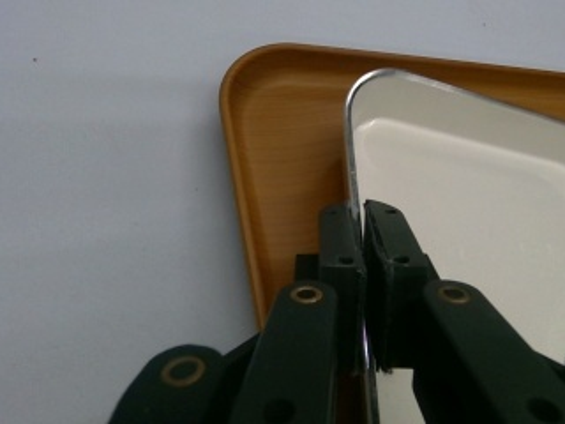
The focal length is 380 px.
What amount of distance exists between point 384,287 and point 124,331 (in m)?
0.068

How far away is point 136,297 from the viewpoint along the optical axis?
10.8cm

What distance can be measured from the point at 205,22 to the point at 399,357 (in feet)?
0.499

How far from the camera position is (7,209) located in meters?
0.111

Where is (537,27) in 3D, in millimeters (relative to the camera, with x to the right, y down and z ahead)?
(175, -127, 246)

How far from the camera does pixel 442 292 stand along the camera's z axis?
70mm

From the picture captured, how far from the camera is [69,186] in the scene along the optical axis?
11.8 centimetres

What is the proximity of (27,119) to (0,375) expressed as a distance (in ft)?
0.245

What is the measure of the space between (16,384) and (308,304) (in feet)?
0.239

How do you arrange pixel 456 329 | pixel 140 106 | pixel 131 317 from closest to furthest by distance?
pixel 456 329, pixel 131 317, pixel 140 106

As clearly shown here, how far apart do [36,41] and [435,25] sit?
0.193m

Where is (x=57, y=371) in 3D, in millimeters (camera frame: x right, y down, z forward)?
(-53, 38, 96)

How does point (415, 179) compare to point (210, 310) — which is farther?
point (415, 179)

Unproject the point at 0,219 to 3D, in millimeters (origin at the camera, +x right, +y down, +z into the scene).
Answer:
(-75, 2, 110)

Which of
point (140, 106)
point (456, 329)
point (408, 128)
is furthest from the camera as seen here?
point (408, 128)

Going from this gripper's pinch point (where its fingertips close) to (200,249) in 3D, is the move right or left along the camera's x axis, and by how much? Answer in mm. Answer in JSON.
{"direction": "left", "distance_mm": 45}

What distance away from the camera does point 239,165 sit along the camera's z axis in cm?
12.0

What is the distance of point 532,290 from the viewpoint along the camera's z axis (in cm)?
13.5

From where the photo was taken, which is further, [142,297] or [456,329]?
[142,297]

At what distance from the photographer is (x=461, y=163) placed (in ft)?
0.532

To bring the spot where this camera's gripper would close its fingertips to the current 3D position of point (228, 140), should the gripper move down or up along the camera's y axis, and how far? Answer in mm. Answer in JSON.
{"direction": "up", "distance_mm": 30}

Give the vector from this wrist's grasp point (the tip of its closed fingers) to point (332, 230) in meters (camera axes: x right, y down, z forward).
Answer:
(-0.008, -0.003, -0.020)

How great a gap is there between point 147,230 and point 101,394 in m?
0.044

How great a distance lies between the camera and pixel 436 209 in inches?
5.65

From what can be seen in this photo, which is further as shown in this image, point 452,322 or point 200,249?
point 200,249

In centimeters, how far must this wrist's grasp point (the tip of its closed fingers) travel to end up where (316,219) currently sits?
2.0

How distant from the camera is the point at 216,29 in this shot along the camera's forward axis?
0.540ft
